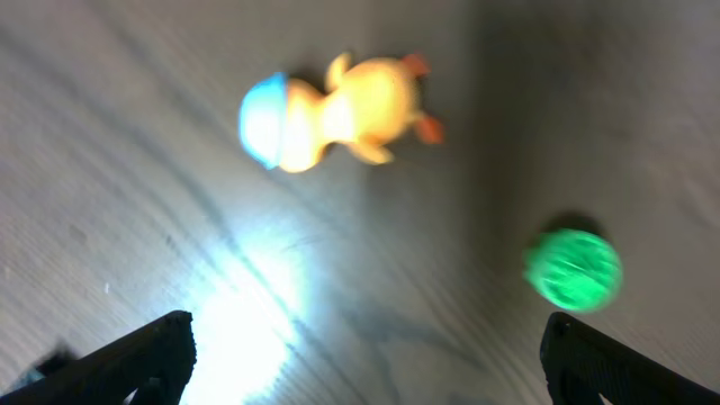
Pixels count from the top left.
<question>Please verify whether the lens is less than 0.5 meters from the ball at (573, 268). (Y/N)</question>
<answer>Y.</answer>
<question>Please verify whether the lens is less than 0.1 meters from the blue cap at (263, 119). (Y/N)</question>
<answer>N.</answer>
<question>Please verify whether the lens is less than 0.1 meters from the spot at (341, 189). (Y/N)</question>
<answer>N.</answer>
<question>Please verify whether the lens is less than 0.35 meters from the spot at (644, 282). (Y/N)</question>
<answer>Y.</answer>
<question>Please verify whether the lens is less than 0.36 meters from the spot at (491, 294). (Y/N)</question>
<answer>Y.</answer>
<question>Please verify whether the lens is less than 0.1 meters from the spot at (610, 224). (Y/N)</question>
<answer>N.</answer>
